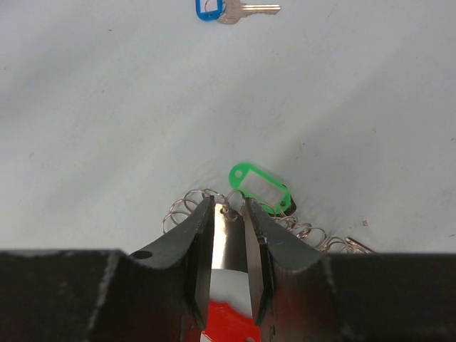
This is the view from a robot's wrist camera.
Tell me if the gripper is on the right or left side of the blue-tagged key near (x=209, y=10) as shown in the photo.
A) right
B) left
A) right
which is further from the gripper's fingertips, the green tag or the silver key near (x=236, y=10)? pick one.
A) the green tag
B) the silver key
B) the silver key
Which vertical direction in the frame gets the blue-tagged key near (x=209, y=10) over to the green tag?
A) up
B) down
B) down
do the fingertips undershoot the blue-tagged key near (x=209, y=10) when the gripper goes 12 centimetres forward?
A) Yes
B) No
A) Yes
